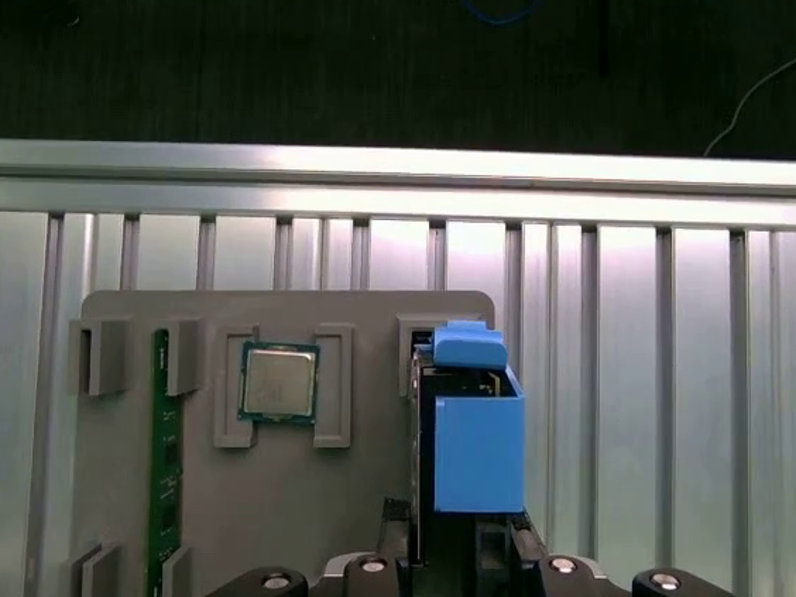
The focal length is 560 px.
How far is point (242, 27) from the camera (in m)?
1.127
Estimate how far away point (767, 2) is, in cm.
116.5
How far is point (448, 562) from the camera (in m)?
0.128
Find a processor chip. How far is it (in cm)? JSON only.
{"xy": [278, 384], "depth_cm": 26.4}
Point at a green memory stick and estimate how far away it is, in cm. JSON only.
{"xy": [168, 459], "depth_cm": 26.1}
